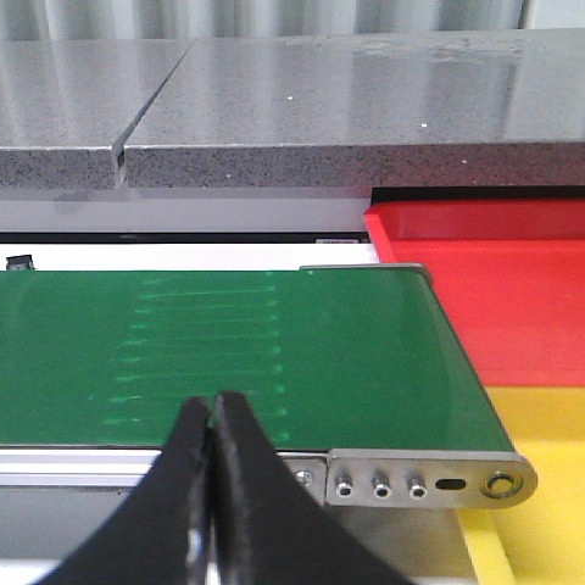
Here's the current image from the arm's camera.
### Estimate the distance from the camera to the yellow tray at [557, 511]. (in cm) Leave out the unit.
29.2

### Estimate the distance from the camera to the red tray at [507, 293]. (in cm) Leave out the unit.
46.7

### In which lateral direction, left or right, does the red tray at [507, 293] sit relative to the gripper?
right

